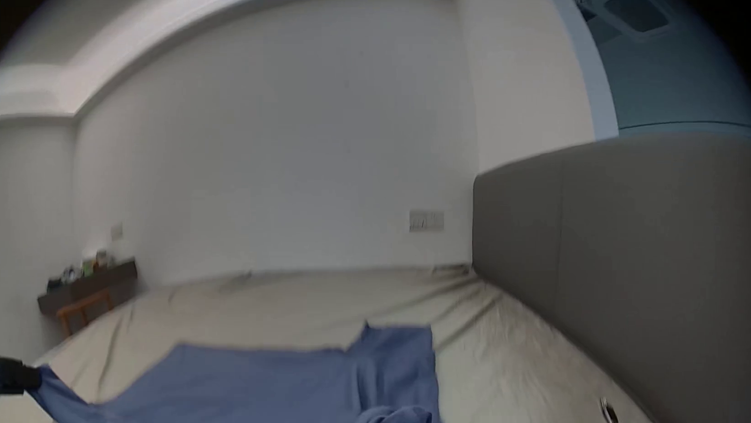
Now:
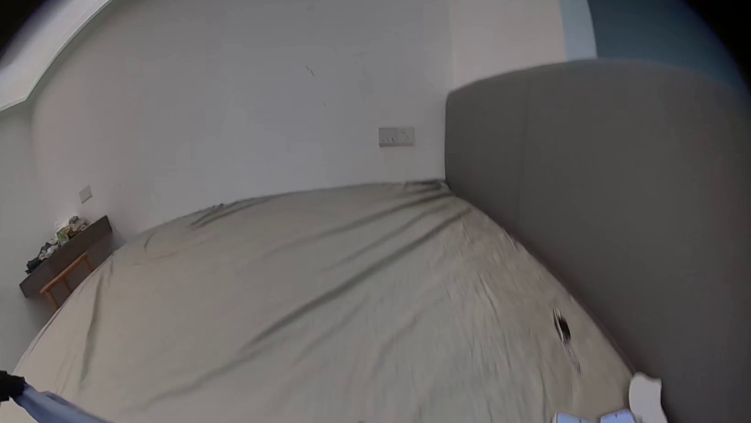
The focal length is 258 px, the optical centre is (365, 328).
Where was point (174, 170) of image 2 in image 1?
[206, 229]
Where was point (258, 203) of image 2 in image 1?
[288, 276]
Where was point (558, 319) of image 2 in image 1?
[605, 407]
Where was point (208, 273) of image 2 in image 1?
[236, 344]
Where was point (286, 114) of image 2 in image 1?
[321, 189]
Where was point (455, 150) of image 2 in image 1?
[484, 234]
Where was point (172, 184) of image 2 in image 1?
[203, 242]
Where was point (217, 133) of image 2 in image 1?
[253, 199]
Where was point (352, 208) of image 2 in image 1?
[386, 292]
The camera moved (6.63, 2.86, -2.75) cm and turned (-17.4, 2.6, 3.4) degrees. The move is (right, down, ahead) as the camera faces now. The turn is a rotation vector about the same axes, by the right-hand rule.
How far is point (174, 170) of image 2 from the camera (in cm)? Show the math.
Match in image 1: (206, 229)
Lens distortion: too large to triangulate
Estimated depth ~ 104.2 cm
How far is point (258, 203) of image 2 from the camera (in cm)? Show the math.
Match in image 1: (288, 276)
Lens distortion: too large to triangulate
Estimated depth ~ 112.2 cm
